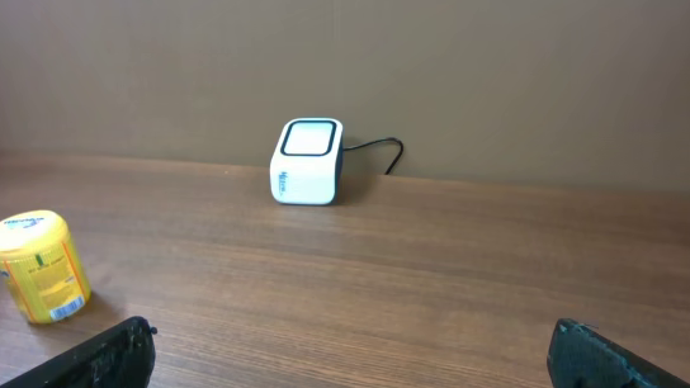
What's the depth of pixel (312, 325) in this frame? [centimetres] Round it. Answer: ~36 centimetres
How far back from the lens is pixel (225, 166)? [centimetres] Round it. Answer: ~71 centimetres
Depth reading at pixel (147, 178)? [centimetres] Round it. Answer: ~68 centimetres
Find the depth of pixel (145, 228). [centimetres] Round it. Answer: ~52 centimetres
